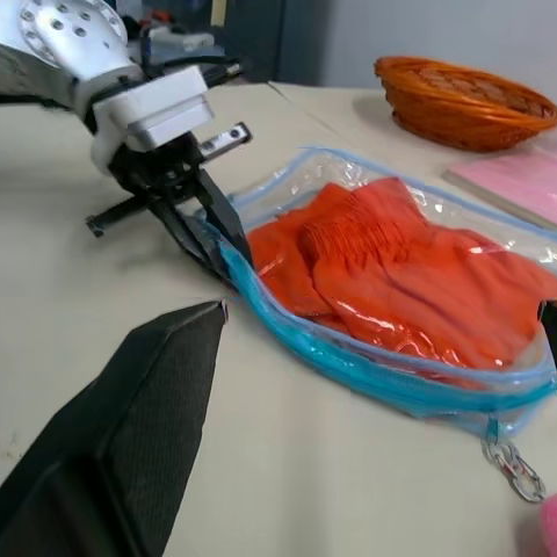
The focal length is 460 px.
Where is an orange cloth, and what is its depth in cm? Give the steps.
Position in the image: (356, 263)
Edges: (290, 212), (521, 353)
Apparent size = sqrt((521 - 290)^2 + (353 - 212)^2) = 271 px
Physical size ≈ 18.8 cm
Distance = focal length * physical size / apparent size = 460 * 18.8 / 271 = 31.9 cm
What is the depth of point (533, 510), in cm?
20.7
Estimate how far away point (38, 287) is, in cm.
26.9
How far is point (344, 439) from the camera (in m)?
0.223
